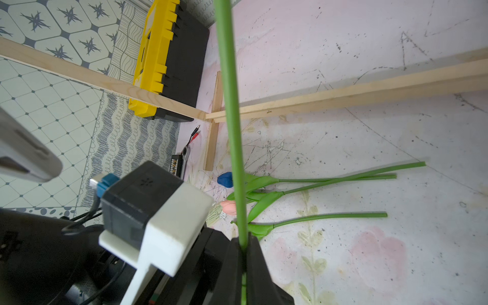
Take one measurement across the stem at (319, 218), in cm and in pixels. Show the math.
Physical size ~ 16.2 cm
Opposite edges: (275, 223), (386, 212)
Apparent size = sqrt((386 - 275)**2 + (223 - 212)**2) = 112 px
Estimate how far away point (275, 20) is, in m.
0.395
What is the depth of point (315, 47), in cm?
31.1
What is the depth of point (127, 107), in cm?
61.2
